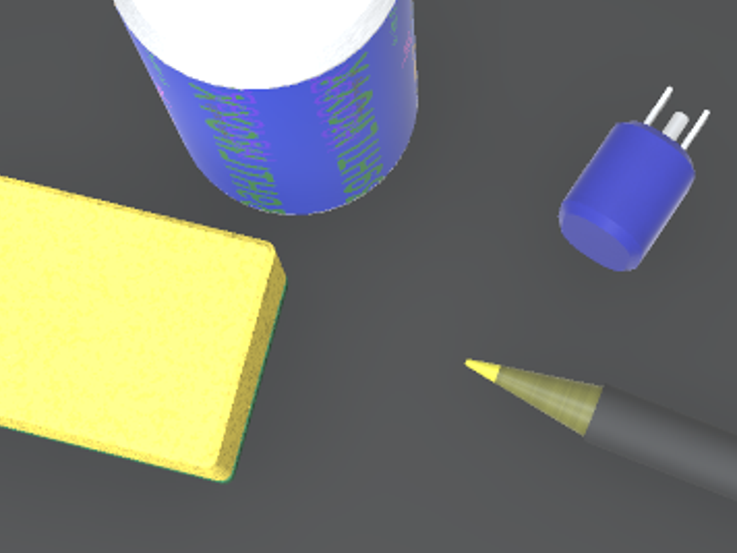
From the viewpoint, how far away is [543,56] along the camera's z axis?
19.20 inches

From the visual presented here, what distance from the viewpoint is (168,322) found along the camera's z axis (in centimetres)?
43.2

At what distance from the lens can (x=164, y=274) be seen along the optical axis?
43.6cm

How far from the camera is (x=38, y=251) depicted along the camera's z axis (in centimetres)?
43.9

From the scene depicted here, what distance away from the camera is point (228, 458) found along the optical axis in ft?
1.448

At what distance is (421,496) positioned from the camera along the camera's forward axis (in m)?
0.454

